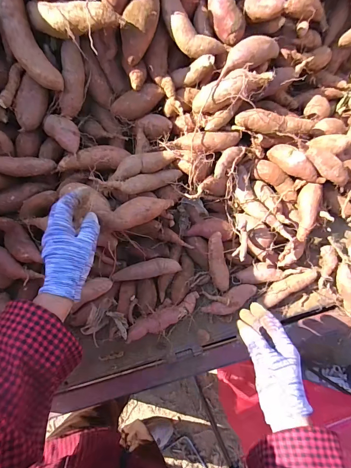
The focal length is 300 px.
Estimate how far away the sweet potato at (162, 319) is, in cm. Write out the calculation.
Edges: (127, 337), (196, 301)
Physical size ≈ 14.6 cm
Size in pixels = √((196 - 127)² + (337 - 301)²) = 78 px
Depth = focal length × physical size / size in pixels = 300 × 14.6 / 78 = 56.2 cm
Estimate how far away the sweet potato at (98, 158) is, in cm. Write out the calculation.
Edges: (62, 158), (126, 157)
Physical size ≈ 11.7 cm
Size in pixels = √((126 - 62)² + (158 - 157)²) = 64 px
Depth = focal length × physical size / size in pixels = 300 × 11.7 / 64 = 54.8 cm
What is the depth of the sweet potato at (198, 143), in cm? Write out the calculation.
Edges: (168, 143), (238, 143)
Physical size ≈ 12.6 cm
Size in pixels = 238 - 168 = 70 px
Depth = focal length × physical size / size in pixels = 300 × 12.6 / 70 = 54.0 cm
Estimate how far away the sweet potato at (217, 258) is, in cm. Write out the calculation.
Edges: (212, 234), (224, 292)
Physical size ≈ 10.9 cm
Size in pixels = √((224 - 212)² + (292 - 234)²) = 59 px
Depth = focal length × physical size / size in pixels = 300 × 10.9 / 59 = 55.4 cm
